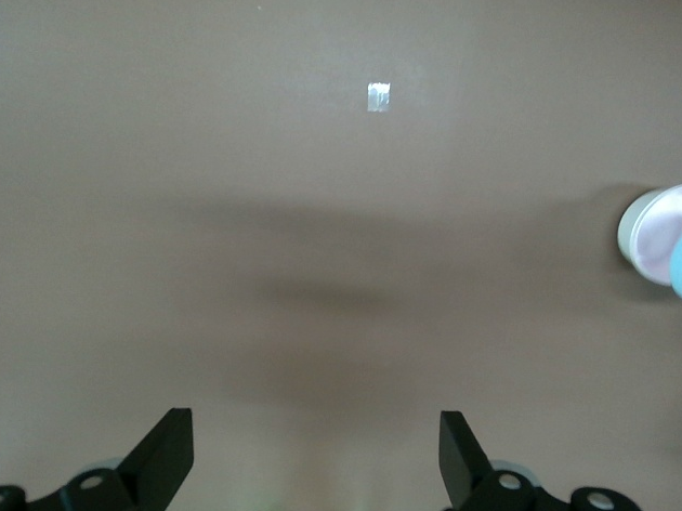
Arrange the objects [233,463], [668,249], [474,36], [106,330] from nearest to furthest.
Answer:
[474,36] → [668,249] → [106,330] → [233,463]

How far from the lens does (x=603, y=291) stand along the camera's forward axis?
0.555 meters

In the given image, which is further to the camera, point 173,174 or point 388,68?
point 173,174

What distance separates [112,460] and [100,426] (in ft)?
0.181

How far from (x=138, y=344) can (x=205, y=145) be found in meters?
0.293

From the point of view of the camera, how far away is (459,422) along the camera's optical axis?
0.137m

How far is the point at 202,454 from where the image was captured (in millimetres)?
631

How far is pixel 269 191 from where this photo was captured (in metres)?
0.518

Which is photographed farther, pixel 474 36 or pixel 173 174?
pixel 173 174

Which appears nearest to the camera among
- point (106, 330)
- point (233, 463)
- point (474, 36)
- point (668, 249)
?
point (474, 36)

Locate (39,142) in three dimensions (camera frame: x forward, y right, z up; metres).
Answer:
(0.502, -0.361, 0.135)

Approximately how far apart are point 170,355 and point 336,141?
1.216 ft

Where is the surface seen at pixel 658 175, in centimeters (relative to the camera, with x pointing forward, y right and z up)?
(50.9, 39.1, 9.8)

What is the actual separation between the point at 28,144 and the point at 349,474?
625 mm

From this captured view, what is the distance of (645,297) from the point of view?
557 millimetres

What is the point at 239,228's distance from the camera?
53.3 centimetres

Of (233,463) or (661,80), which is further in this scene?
(233,463)

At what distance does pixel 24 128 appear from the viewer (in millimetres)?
497

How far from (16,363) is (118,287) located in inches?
7.89

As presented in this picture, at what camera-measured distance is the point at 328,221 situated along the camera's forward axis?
20.82 inches

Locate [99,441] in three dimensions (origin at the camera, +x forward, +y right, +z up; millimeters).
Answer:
(629, -366, -281)

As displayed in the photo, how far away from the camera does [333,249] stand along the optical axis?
539 millimetres

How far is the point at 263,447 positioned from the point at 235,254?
0.301 metres
